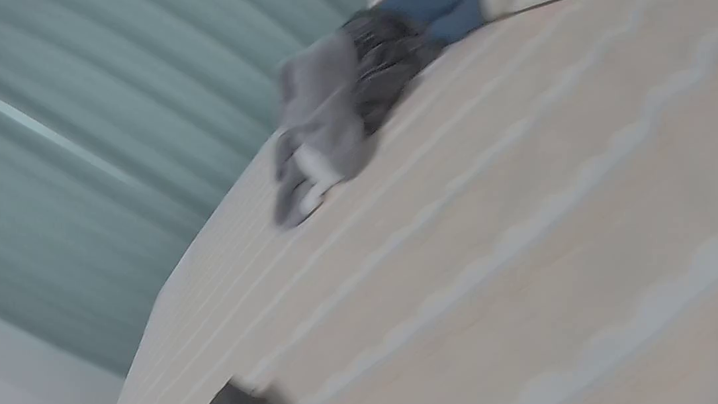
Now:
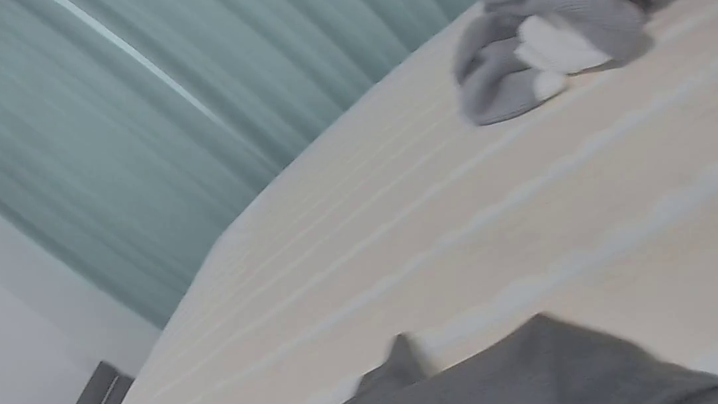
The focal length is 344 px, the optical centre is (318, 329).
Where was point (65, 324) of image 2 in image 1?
[34, 390]
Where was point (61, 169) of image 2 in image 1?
[6, 246]
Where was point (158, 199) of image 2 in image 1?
[100, 261]
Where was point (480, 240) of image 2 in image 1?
[257, 329]
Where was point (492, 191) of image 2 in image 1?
[269, 293]
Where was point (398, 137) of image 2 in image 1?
[256, 222]
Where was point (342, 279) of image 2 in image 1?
[212, 349]
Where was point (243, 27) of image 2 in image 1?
[148, 99]
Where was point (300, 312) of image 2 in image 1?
[194, 372]
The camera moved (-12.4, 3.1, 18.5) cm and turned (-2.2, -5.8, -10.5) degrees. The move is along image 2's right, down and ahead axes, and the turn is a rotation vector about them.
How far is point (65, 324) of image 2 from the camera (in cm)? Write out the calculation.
In image 1: (34, 390)
Lens distortion: too large to triangulate
Depth by eye ≈ 201.3 cm
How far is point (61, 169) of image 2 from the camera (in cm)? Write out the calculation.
In image 1: (6, 246)
Lens distortion: too large to triangulate
Depth by eye ≈ 159.6 cm
